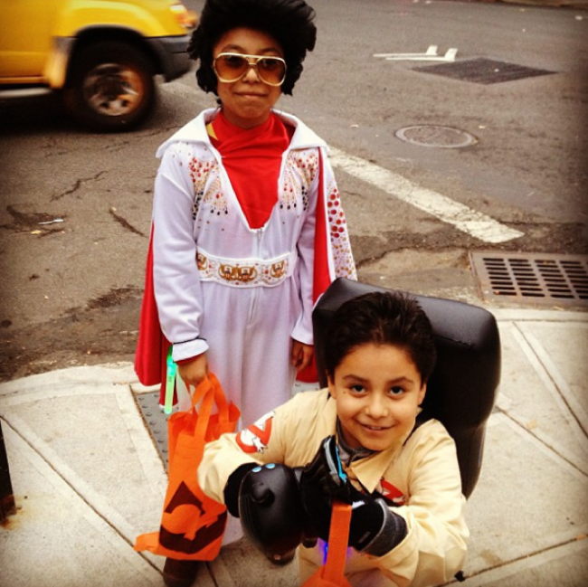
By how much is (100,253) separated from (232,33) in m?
3.30

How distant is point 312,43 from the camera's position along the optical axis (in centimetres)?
233

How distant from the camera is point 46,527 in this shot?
113 inches

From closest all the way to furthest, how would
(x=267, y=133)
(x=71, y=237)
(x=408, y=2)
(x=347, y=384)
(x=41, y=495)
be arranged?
(x=347, y=384)
(x=267, y=133)
(x=41, y=495)
(x=71, y=237)
(x=408, y=2)

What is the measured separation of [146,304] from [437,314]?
0.96m

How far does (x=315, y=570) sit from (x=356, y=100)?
292 inches

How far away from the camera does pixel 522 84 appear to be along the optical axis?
995cm

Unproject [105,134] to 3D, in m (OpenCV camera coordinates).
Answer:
(-1.83, -1.54, 7.47)

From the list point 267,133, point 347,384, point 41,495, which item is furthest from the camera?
point 41,495

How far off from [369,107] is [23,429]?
635cm

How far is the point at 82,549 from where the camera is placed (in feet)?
9.16

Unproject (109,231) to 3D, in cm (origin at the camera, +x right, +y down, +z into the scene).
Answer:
(-133, -44, 554)

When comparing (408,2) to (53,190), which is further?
(408,2)

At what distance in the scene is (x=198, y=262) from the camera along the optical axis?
240 centimetres

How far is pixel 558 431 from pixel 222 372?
69.3 inches

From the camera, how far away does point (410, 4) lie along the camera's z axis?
1664 centimetres

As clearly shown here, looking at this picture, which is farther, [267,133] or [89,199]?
[89,199]

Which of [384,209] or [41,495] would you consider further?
[384,209]

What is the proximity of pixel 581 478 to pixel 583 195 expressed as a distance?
382 centimetres

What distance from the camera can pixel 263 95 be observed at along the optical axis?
7.33ft

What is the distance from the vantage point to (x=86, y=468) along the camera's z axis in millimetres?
3166

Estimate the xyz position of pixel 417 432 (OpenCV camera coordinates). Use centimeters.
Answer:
(32, 36, 197)

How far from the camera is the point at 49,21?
681 cm
